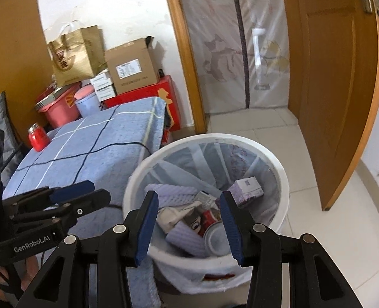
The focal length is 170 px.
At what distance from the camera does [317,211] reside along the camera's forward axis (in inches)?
24.33

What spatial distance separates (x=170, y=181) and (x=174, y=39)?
0.875 meters

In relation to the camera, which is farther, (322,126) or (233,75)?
(233,75)

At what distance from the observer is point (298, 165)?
2.812 feet

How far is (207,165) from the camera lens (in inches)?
13.99

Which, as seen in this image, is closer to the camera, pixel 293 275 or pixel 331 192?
pixel 293 275

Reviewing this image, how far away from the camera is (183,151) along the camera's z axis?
0.337 meters

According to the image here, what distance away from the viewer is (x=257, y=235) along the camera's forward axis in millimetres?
71

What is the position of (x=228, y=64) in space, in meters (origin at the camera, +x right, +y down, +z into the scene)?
(0.296, -0.685, 1.166)

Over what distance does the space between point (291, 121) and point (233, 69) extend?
614mm

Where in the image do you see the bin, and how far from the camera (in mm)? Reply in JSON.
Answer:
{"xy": [279, 189], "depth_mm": 210}

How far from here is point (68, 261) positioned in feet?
0.157

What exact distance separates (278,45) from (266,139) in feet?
2.504

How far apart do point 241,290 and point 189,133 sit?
3.305 feet

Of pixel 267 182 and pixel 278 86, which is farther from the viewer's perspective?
pixel 278 86

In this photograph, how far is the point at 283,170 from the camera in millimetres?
222

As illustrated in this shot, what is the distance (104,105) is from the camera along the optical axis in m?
0.960

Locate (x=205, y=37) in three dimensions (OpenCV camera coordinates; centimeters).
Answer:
(11.5, -83.9, 103.4)
